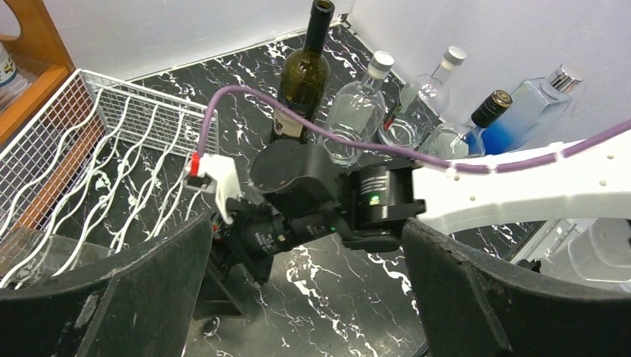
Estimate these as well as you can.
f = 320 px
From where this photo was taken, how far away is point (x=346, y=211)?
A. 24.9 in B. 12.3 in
B.

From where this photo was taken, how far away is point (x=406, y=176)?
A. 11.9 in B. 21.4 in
A.

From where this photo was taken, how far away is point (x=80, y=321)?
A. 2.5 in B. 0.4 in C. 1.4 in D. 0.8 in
A.

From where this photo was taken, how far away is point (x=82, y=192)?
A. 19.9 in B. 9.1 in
A.

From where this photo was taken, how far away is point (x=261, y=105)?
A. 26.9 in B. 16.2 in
A.

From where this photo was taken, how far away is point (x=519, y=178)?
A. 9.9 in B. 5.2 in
A.

